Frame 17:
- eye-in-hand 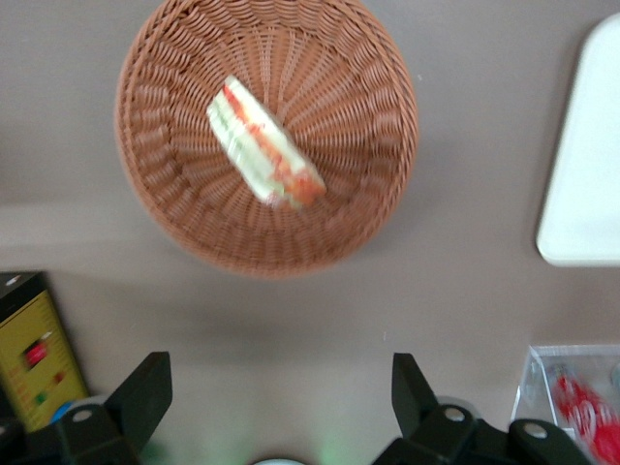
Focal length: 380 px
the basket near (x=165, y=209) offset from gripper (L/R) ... Left 14.5 centimetres
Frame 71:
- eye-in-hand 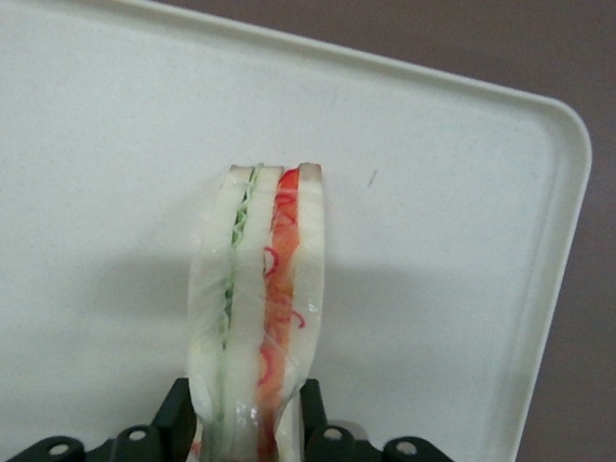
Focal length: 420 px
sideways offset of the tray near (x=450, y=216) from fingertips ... Right 10.5 centimetres
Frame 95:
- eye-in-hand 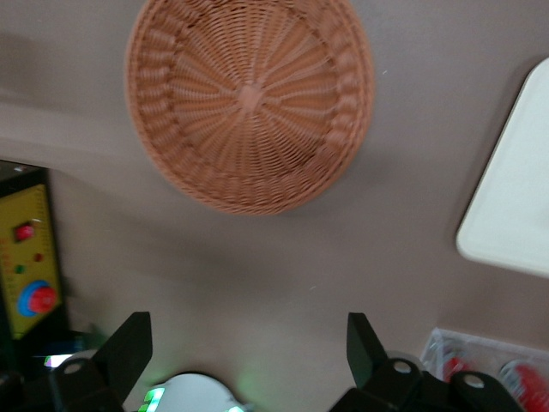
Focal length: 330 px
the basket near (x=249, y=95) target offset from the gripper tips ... Left 2.2 centimetres, up 15.4 centimetres, forward 29.6 centimetres
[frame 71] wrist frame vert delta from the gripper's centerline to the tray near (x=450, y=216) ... Up 6.7 centimetres
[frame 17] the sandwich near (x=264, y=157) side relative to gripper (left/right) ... Left
